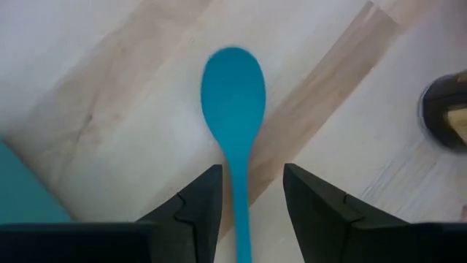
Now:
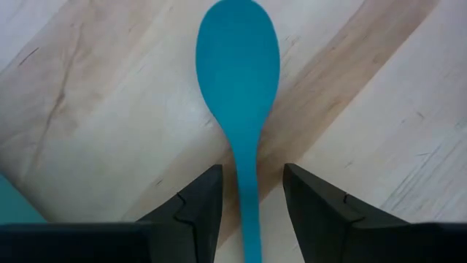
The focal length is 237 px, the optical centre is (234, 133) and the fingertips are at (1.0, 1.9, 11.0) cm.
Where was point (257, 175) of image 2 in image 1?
[248, 183]
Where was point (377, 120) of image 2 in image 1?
[344, 140]
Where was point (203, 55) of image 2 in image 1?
[207, 89]
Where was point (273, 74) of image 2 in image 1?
[261, 103]
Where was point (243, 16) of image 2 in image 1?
[237, 61]
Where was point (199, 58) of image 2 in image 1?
[204, 90]
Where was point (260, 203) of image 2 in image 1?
[249, 207]
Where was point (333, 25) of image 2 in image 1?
[306, 67]
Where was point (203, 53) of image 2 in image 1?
[207, 87]
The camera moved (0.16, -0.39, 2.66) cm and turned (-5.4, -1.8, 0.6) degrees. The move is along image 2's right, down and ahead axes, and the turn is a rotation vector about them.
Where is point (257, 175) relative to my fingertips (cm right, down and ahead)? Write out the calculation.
Match in image 1: (248, 183)
Lens distortion: small
Without the rotation = (248, 183) rotated by (5.4, 1.8, -0.6) degrees = (256, 160)
Parallax in y = 160 - 175 = -15 px
Pixels from centre = 160 - 133 = 27 px
Depth = (focal length * move down - pixels from centre * move ahead) / parallax = (237 * (-0.39) - 27 * 2.66) / (-15) = (-92.43 - 71.82) / (-15) = -164.25 / (-15) = 10.9 cm
Right of the camera = (x - centre x) * depth / focal length = (257 - 234) * 10.9 / 237 = 1.1 cm
Down from the camera = (y - centre y) * depth / focal length = (175 - 133) * 10.9 / 237 = 1.9 cm
Offset = (right, down, depth) - fingertips = (1.1, 1.9, 10.9) - (1.0, 1.9, 11.0) = (0.1, 0.0, -0.1) cm
Would the fingertips close on that exact spot? yes
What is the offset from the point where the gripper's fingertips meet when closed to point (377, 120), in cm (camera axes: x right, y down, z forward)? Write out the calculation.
Match in image 1: (344, 140)
Lens distortion: small
Without the rotation = (344, 140) rotated by (5.4, 1.8, -0.6) degrees = (353, 116)
Parallax in x = 353 - 377 = -24 px
Pixels from centre = 353 - 234 = 119 px
Depth = (focal length * move right - pixels from centre * move ahead) / parallax = (237 * 0.16 - 119 * 2.66) / (-24) = (37.92 - 316.54) / (-24) = -278.62 / (-24) = 11.6 cm
Right of the camera = (x - centre x) * depth / focal length = (377 - 234) * 11.6 / 237 = 7.0 cm
Down from the camera = (y - centre y) * depth / focal length = (120 - 133) * 11.6 / 237 = -0.6 cm
Offset = (right, down, depth) - fingertips = (7.0, -0.6, 11.6) - (1.0, 1.9, 11.0) = (6.0, -2.5, 0.6) cm
Would the fingertips close on that exact spot? no
